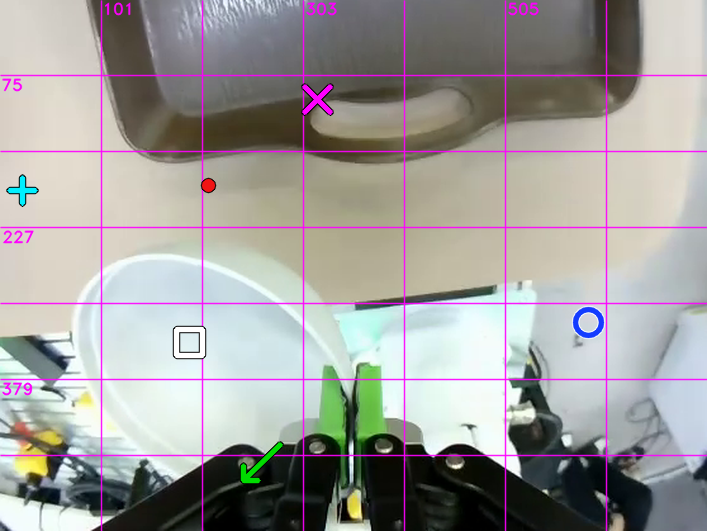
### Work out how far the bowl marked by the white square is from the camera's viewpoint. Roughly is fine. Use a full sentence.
From where the picture was taken, the bowl marked by the white square is about 0.17 m away.

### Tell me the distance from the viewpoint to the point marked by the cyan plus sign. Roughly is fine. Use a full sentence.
Seen from the camera, the point marked by the cyan plus sign lies at a depth of 0.25 m.

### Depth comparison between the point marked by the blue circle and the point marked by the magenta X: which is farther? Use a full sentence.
Between the point marked by the magenta X and the point marked by the blue circle, the one that lies farther from the camera is the point marked by the blue circle.

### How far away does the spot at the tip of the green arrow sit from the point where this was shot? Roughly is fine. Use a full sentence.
The depth at the spot at the tip of the green arrow is 0.09 m.

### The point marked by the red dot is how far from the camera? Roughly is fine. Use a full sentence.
The distance from the camera to the point marked by the red dot is 0.26 m.

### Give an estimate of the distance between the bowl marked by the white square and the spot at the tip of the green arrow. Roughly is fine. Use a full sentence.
The estimated distance from the spot at the tip of the green arrow to the bowl marked by the white square is 0.09 m.

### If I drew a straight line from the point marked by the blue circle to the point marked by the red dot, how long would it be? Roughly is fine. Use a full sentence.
The vector from the point marked by the blue circle to the point marked by the red dot has a length of 1.60 m.

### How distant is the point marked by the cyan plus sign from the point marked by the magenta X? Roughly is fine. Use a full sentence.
Measured in 3D, the distance from the point marked by the magenta X to the point marked by the cyan plus sign is 0.21 m.

